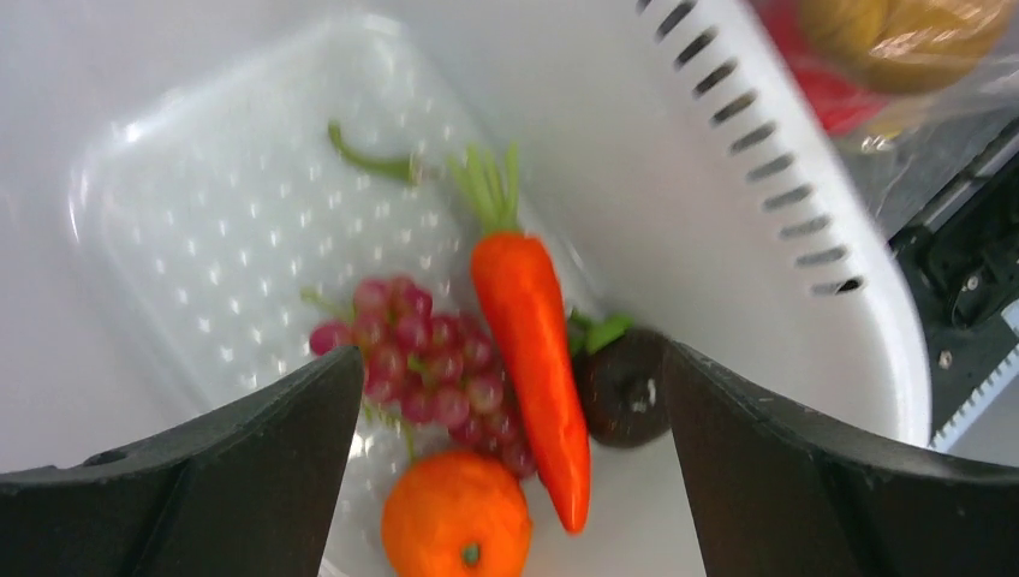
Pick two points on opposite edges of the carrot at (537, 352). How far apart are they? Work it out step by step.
Real span: about 18.7 cm
Edges: (472, 145), (588, 511)
Span in the image = sqrt((588 - 472)^2 + (511 - 145)^2) = 384 px
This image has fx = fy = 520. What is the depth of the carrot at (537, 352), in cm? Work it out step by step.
Depth = focal length * real span / span in the image = 520 * 18.7 / 384 = 25.3 cm
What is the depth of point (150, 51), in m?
0.238
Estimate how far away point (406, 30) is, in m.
0.279
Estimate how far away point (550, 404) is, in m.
0.239
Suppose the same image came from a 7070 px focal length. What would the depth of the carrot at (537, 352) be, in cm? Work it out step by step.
Depth = focal length * real span / span in the image = 7070 * 18.7 / 384 = 344.3 cm
